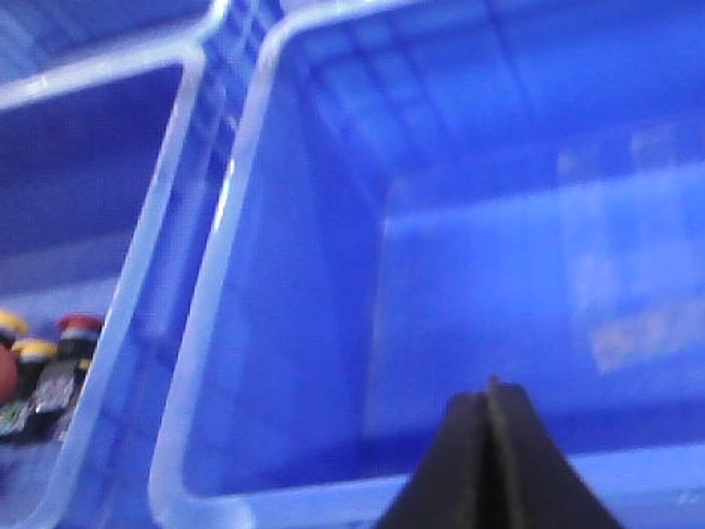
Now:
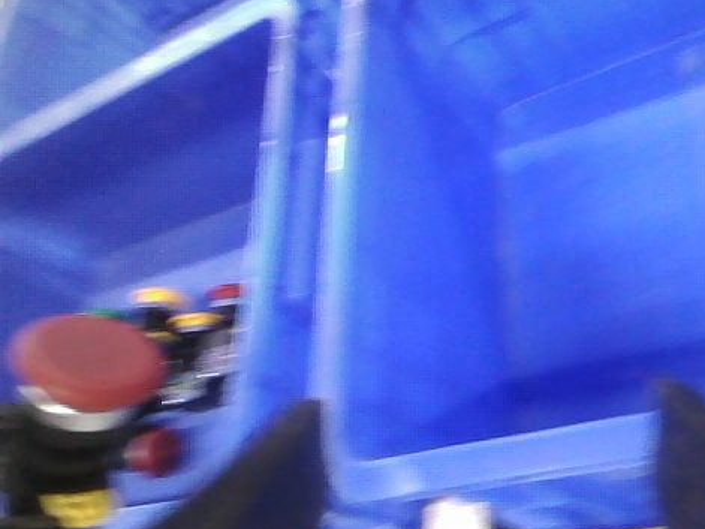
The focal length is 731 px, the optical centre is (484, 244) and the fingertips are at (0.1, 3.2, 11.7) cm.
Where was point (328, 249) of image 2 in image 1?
[196, 288]
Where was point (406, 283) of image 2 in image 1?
[273, 331]
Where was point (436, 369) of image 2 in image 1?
[290, 418]
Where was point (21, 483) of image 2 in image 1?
out of view
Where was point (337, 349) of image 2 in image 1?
[187, 386]
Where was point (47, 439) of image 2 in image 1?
out of view
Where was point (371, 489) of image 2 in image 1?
[201, 527]
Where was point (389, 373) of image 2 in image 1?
[241, 417]
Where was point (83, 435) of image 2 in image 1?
out of view
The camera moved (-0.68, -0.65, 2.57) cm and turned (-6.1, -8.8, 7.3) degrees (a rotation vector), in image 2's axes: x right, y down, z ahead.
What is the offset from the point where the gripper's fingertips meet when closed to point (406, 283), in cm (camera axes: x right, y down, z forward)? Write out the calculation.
Same point in image 1: (273, 331)
Lens distortion: small, but the shift is too small to rely on once the turn is undone
Estimated depth ≈ 37.6 cm
Right of the camera = (x - centre x) × depth / focal length = (406 - 484) × 37.6 / 731 = -4.0 cm
Down from the camera = (y - centre y) × depth / focal length = (283 - 244) × 37.6 / 731 = 2.0 cm
From the fingertips = (right, down, depth) - fingertips = (-4.0, 2.0, 37.6) - (0.1, 3.2, 11.7) = (-4.1, -1.2, 25.9) cm
Is that point where the fingertips would close? no
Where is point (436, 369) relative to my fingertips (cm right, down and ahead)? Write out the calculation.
Same point in image 1: (290, 418)
Lens distortion: small
Corrected for the turn = (290, 418) rotated by (6.1, 8.8, -7.3) degrees = (426, 349)
Shift in y = 349 - 369 = -20 px
Pixels from centre = 349 - 244 = 105 px
Depth = (focal length × move down - pixels from centre × move ahead) / shift = (731 × (-0.65) - 105 × 2.57) / (-20) = (-475.15 - 269.85) / (-20) = -745 / (-20) = 37.2 cm
Right of the camera = (x - centre x) × depth / focal length = (436 - 484) × 37.2 / 731 = -2.4 cm
Down from the camera = (y - centre y) × depth / focal length = (369 - 244) × 37.2 / 731 = 6.4 cm
From the fingertips = (right, down, depth) - fingertips = (-2.4, 6.4, 37.2) - (0.1, 3.2, 11.7) = (-2.5, 3.2, 25.5) cm
Is that point where the fingertips would close? no
